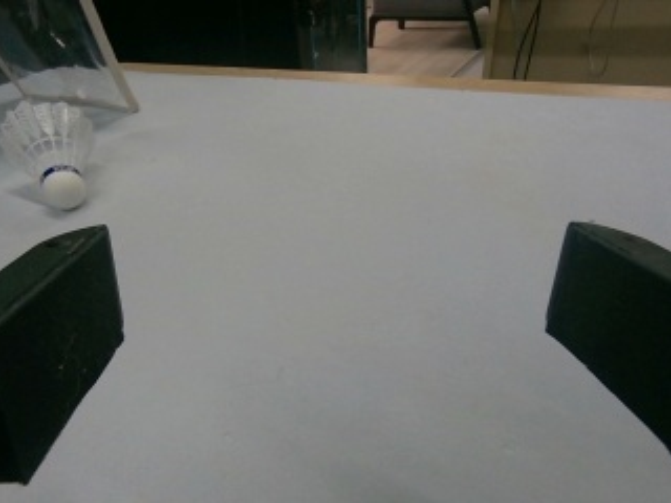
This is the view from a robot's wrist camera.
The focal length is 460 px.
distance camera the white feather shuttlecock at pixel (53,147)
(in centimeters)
29.5 centimetres
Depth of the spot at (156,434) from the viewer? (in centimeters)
15.6 centimetres
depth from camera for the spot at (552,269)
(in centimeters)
21.2 centimetres
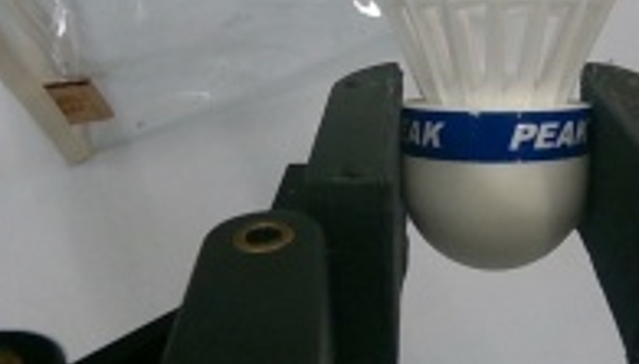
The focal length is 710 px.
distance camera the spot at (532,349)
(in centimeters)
29.0 centimetres
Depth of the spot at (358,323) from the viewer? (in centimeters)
8.0 centimetres
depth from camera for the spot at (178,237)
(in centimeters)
32.9 centimetres
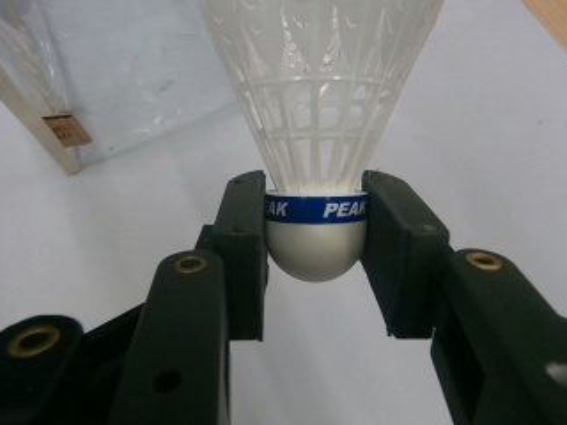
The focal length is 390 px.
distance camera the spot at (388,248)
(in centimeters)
8.3 centimetres
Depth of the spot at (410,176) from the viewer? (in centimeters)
26.9 centimetres
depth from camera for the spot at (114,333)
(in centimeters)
6.8 centimetres
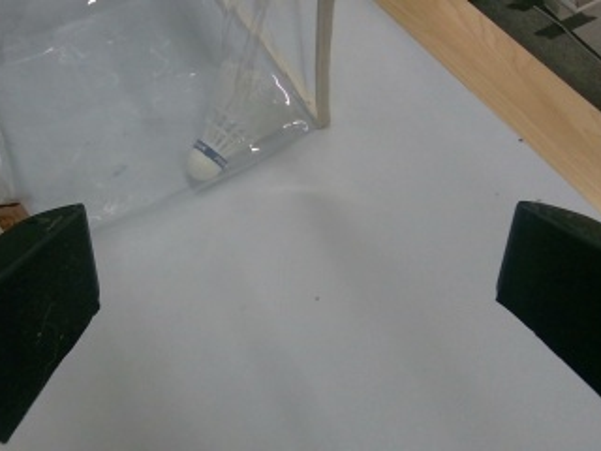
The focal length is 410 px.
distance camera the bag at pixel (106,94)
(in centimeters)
32.1 centimetres
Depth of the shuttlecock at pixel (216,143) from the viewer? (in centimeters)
30.7 centimetres
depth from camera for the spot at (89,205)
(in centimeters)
27.8 centimetres
